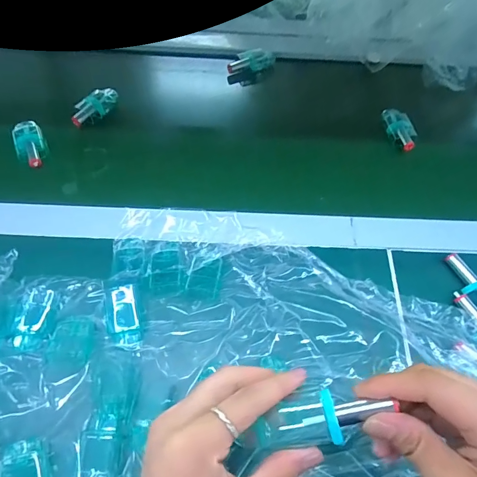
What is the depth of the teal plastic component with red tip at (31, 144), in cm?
48.0
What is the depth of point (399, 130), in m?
0.510
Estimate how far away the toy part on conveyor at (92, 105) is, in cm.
51.0
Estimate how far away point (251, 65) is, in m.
0.568
